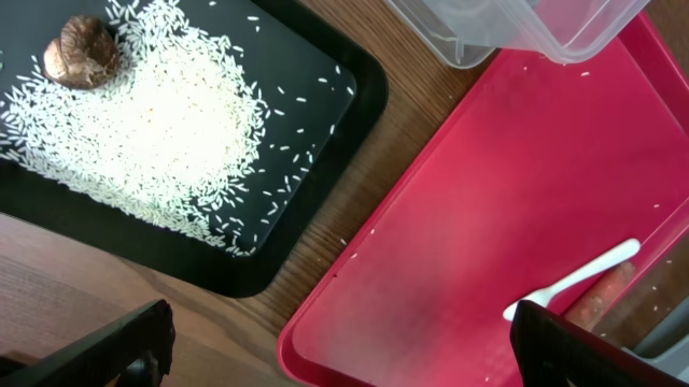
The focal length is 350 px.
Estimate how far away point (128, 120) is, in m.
0.223
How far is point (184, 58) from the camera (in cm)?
21.8
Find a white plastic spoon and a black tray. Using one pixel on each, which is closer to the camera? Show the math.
White plastic spoon: pixel (626, 251), depth ≈ 35.8 cm
Black tray: pixel (37, 199), depth ≈ 22.0 cm
Comparison: 22.0 < 35.8
Closer: black tray
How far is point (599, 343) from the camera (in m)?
0.068
